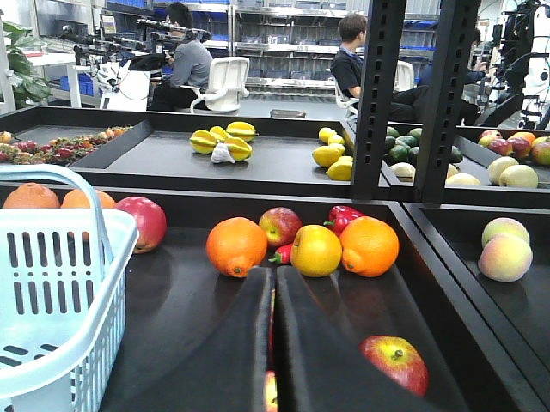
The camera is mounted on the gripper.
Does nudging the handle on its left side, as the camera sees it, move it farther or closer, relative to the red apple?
closer

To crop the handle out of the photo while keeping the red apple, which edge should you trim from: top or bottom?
top

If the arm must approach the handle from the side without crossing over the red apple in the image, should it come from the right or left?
left

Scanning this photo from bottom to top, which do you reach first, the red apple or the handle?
the red apple

